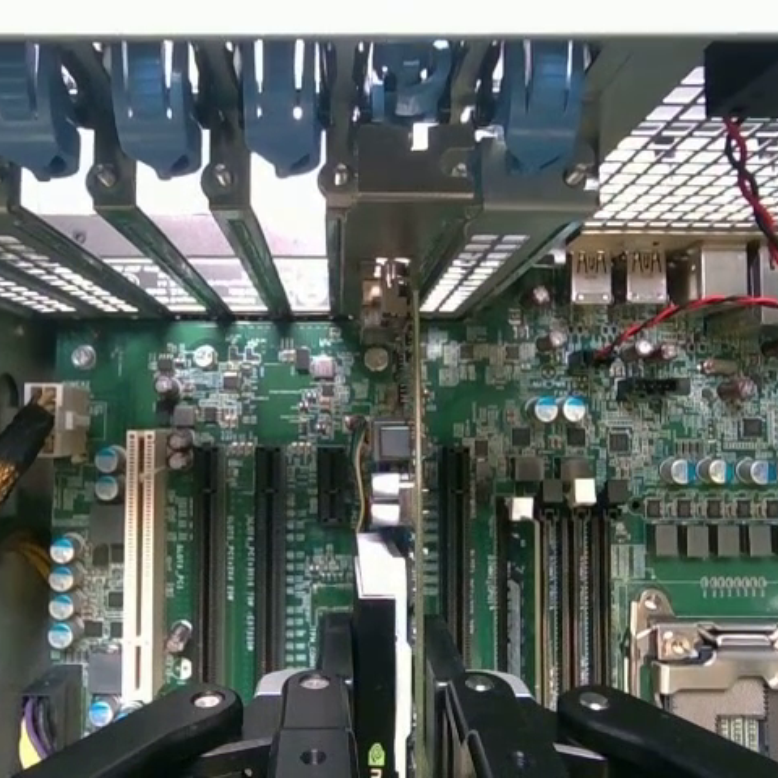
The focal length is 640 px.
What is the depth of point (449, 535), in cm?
21.4
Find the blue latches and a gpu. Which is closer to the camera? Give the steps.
Blue latches: pixel (158, 114), depth ≈ 9.6 cm
Gpu: pixel (388, 487), depth ≈ 15.5 cm
Comparison: 9.6 < 15.5
Answer: blue latches
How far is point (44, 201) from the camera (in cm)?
11.4
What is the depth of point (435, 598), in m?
0.213
